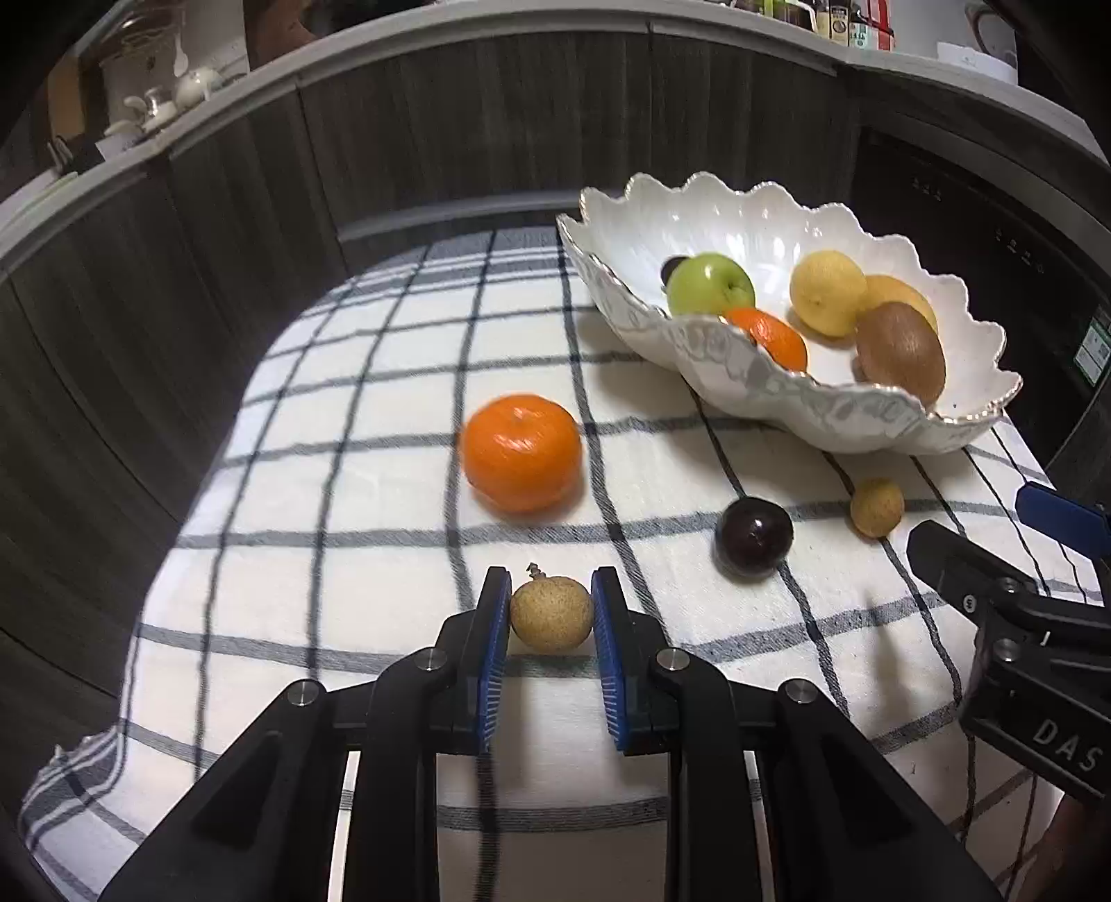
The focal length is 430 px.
Estimate the orange at (519,446)'s real width, not how big it looks in the image. (in centimeters) Answer in a sentence.
It's about 4.4 cm across.

Which one is closer up, the small tan fruit at (549,608) or the dark plum at (754,533)? Tell me briefly.
The small tan fruit.

The orange at (519,446) vs the lemon at (827,283), which is nearer the lens? Answer in a sentence.
The orange is the nearer one.

